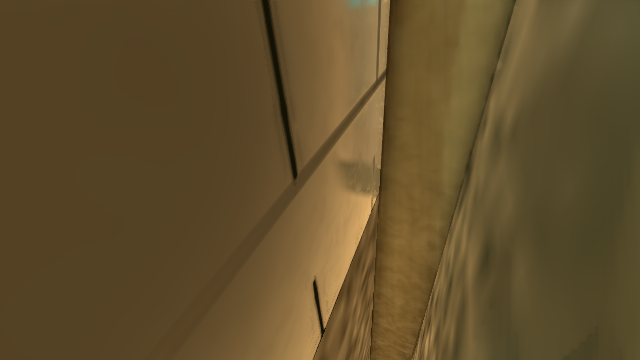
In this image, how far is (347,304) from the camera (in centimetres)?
36.9

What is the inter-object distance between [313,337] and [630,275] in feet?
0.776

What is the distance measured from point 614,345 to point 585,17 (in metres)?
0.122

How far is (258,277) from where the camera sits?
0.138 m

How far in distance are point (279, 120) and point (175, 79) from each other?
5.8cm

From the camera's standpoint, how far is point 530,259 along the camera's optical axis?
118 millimetres

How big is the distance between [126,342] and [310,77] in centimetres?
14.1

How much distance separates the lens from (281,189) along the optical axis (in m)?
0.145

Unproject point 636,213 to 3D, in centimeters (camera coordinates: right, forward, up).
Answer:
(7.7, 6.4, -0.8)

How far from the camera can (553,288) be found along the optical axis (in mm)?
95

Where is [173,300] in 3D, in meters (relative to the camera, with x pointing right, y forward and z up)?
(-0.050, 0.090, -0.041)

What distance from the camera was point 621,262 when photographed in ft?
0.217

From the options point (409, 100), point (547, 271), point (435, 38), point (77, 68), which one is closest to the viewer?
point (77, 68)

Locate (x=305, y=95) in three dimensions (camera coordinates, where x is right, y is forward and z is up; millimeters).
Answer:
(-8, 151, 48)

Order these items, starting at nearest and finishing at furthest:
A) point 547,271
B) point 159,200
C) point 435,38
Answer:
point 159,200
point 547,271
point 435,38

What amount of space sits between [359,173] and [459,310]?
16.4cm

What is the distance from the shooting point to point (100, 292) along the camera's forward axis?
6.8cm

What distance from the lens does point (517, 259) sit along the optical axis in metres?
0.132

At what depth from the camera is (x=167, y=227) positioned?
0.083 meters

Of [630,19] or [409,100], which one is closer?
[630,19]

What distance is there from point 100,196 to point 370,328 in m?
0.790

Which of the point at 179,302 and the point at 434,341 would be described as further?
the point at 434,341

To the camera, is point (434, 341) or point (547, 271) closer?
point (547, 271)
